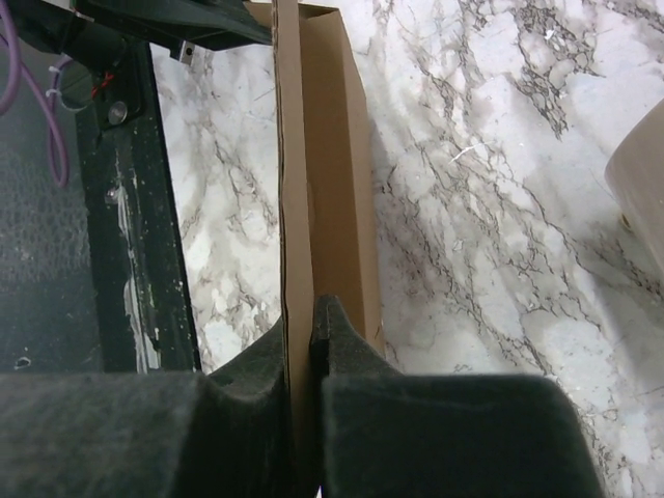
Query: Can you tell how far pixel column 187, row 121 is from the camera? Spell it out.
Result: eighteen inches
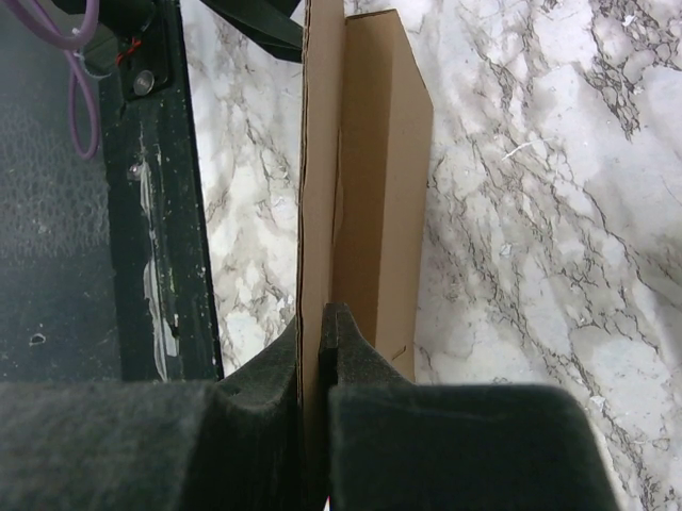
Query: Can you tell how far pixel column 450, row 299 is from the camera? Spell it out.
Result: thirteen inches
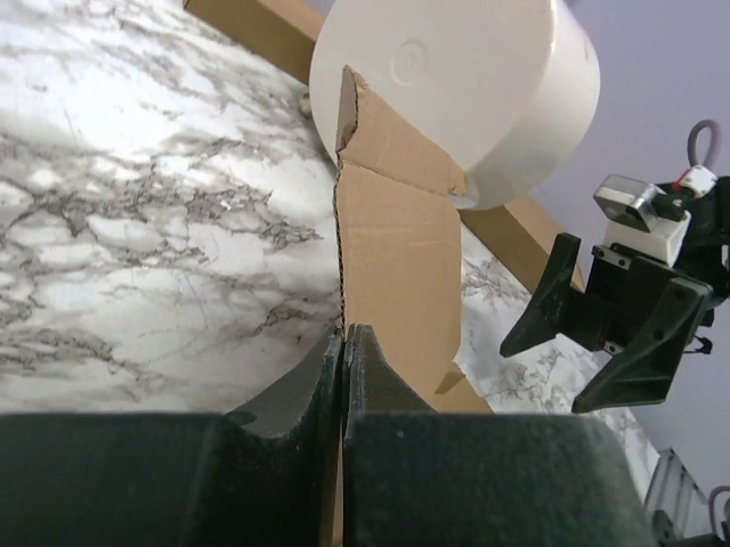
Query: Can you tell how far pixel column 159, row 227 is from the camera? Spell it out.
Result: eleven inches
